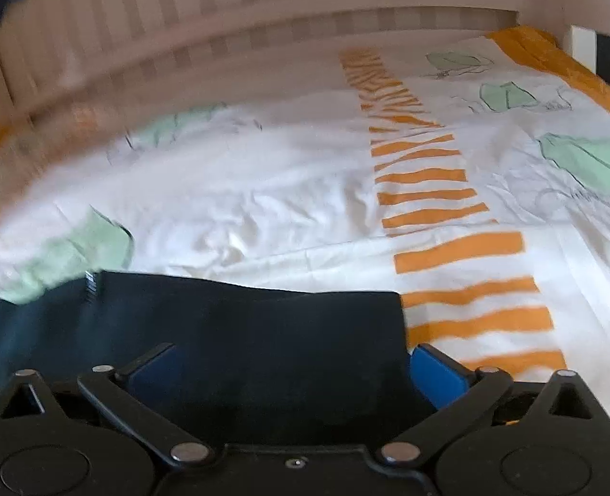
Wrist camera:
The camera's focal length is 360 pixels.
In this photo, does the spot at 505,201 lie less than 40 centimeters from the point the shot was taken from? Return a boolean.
true
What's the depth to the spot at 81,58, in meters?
0.899 meters
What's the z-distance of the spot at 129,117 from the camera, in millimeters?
855 millimeters
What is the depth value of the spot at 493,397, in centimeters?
7.1 centimeters
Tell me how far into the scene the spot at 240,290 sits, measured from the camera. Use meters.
0.215 meters
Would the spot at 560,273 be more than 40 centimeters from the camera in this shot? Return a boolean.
false
